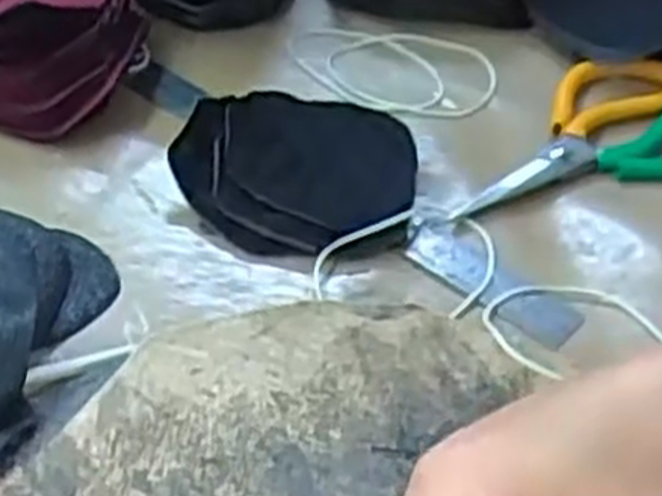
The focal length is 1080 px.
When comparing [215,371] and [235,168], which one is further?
[235,168]

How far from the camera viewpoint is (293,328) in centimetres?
39.2

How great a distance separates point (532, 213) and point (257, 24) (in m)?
0.182

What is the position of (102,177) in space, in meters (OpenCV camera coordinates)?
(-0.100, -0.031, 0.466)

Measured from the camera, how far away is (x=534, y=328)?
1.422ft

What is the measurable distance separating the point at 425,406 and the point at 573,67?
0.853 feet

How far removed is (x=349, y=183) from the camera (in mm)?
467

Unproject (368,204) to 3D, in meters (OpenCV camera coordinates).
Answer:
(0.016, -0.018, 0.459)

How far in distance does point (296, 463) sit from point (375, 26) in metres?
0.301

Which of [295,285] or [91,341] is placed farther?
[295,285]

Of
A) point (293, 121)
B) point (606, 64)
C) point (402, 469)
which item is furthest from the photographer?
point (606, 64)

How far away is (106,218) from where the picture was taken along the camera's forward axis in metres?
0.451

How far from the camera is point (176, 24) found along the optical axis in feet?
1.827

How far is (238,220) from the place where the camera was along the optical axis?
0.448m

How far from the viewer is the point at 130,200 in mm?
460

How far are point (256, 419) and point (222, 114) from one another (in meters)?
0.158

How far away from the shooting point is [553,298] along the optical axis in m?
0.444

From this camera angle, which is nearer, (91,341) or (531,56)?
(91,341)

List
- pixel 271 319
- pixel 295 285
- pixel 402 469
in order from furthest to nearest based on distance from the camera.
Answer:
pixel 295 285
pixel 271 319
pixel 402 469

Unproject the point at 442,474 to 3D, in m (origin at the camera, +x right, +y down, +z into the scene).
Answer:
(0.028, 0.057, 0.272)

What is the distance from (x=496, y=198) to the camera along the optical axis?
48.4 centimetres

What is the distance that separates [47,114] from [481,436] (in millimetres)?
280

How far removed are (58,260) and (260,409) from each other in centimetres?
10.8
